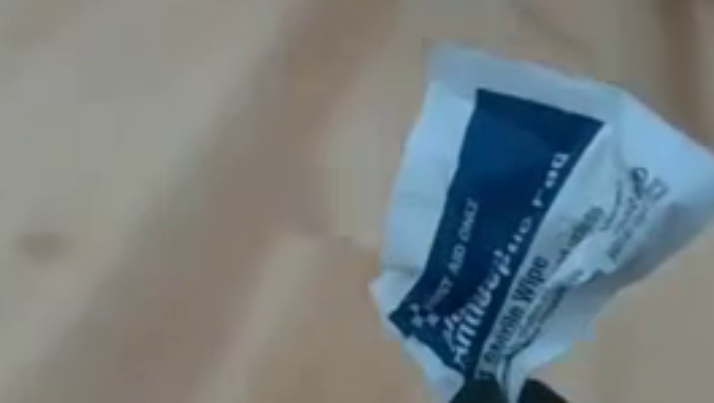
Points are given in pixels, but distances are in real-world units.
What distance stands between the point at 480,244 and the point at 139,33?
0.784 ft

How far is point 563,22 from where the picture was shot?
38.5cm

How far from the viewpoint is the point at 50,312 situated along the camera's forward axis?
0.215 metres

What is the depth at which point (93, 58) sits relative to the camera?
31.4 centimetres

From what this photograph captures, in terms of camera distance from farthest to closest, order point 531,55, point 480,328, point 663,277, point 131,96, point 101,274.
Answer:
point 531,55 > point 131,96 > point 663,277 > point 101,274 > point 480,328

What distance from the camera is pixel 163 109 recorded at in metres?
0.292

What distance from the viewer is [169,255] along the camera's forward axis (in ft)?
0.774

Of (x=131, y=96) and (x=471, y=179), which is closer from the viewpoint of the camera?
(x=471, y=179)

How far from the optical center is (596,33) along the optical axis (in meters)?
0.381

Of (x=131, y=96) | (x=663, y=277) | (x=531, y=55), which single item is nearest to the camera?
(x=663, y=277)

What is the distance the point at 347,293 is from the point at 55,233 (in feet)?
0.259

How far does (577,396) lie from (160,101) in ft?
0.548

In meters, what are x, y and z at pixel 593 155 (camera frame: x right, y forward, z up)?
(0.034, 0.125, 0.007)

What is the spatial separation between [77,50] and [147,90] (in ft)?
0.117

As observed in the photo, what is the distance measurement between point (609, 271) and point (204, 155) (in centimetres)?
17.6

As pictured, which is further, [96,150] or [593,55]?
[593,55]

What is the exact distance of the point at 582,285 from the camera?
119mm

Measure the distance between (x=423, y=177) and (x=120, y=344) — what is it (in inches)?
4.22

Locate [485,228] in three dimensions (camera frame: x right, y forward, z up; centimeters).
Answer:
(1.9, 12.5, -0.4)

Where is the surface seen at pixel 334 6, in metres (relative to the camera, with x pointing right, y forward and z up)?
(-0.009, 0.369, 0.079)

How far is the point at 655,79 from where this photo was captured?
35.1cm

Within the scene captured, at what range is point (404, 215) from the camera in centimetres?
13.1

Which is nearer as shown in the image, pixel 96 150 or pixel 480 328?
pixel 480 328
